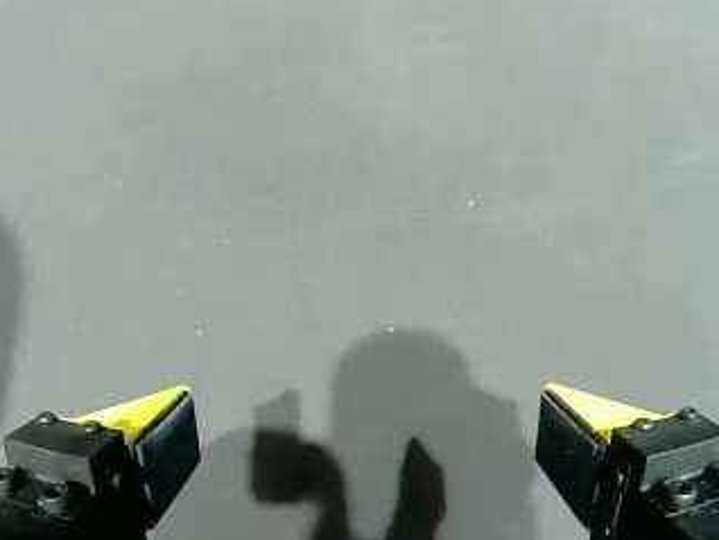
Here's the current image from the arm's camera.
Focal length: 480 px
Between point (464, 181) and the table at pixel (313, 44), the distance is 146mm.
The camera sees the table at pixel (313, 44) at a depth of 308mm.
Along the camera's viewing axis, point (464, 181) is 277mm out.
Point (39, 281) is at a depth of 238mm.
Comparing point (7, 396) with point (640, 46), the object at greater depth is point (640, 46).
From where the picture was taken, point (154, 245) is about 251mm away.
